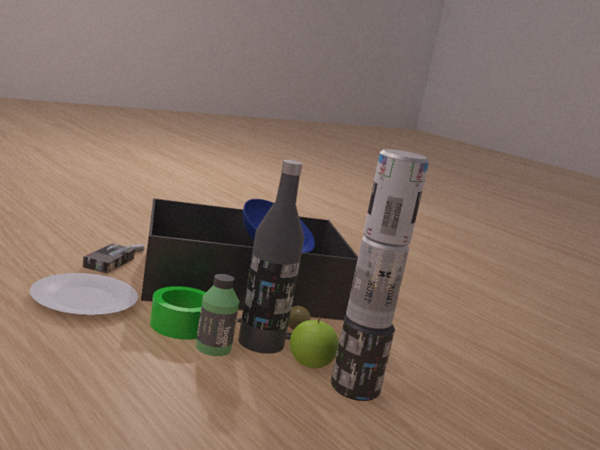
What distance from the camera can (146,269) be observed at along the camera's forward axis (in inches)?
44.94

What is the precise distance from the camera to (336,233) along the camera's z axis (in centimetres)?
137.0

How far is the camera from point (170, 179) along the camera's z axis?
2.094m

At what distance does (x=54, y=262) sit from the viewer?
1.255 metres

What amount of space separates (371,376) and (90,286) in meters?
0.529

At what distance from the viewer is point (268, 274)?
101.4cm

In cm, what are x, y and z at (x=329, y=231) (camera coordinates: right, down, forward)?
(6.3, 1.4, 141.9)

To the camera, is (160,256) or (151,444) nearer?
(151,444)

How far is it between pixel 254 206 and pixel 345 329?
1.516 feet

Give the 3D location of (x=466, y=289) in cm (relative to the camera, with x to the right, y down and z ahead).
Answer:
(38.0, 14.8, 154.7)

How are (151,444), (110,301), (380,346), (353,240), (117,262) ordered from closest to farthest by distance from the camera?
(151,444) < (380,346) < (110,301) < (117,262) < (353,240)

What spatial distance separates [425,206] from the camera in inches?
93.75

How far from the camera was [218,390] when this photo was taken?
0.913 meters

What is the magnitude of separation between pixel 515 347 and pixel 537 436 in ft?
1.045

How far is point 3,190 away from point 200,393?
40.35 inches

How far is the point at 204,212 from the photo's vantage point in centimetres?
139.4

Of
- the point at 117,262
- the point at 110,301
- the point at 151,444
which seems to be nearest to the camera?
the point at 151,444

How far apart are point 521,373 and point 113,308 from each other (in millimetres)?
695

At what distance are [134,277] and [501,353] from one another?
0.691m

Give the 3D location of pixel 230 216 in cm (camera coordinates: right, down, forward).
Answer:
(-14.7, -1.8, 140.6)

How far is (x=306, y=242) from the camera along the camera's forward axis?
1344 millimetres

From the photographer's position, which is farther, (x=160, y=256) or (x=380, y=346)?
(x=160, y=256)

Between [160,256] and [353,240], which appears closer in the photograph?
[160,256]
